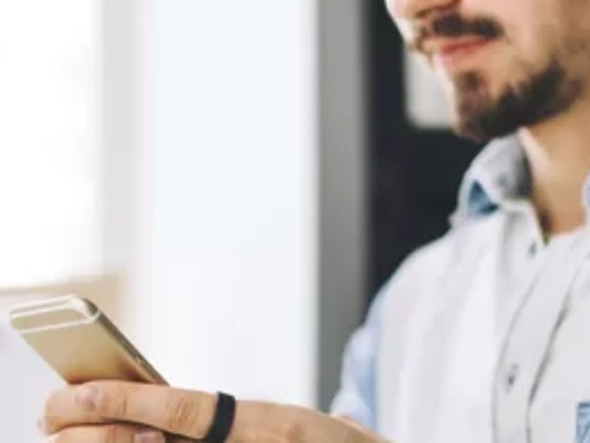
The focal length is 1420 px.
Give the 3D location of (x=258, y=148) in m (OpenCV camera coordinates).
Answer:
(-0.03, -0.06, 1.24)

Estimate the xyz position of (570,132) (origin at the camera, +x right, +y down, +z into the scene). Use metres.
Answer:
(0.17, -0.06, 0.88)

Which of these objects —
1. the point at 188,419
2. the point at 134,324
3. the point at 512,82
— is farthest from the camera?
the point at 134,324

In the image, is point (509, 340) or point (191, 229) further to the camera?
point (191, 229)

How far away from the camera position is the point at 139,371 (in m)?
0.71

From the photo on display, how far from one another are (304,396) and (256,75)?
0.29 metres

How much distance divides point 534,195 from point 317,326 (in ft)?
0.81

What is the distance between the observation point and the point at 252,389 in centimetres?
122

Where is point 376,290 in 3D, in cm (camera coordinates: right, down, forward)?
(6, 5, 110)

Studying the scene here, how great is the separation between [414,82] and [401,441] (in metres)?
0.27

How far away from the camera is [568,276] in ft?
2.84

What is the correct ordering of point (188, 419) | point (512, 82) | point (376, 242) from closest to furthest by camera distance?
1. point (188, 419)
2. point (512, 82)
3. point (376, 242)

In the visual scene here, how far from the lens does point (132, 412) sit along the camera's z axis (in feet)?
2.27

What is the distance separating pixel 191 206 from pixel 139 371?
2.20 feet

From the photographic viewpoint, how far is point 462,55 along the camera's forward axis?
87 cm

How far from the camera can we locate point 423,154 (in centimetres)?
105

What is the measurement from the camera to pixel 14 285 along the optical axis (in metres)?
1.38

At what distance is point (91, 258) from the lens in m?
1.48

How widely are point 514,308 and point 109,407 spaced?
311 millimetres

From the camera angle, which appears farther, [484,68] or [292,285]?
[292,285]

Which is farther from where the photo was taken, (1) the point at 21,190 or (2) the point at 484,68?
(1) the point at 21,190

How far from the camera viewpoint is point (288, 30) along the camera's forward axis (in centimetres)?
119

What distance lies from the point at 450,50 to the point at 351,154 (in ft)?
0.72
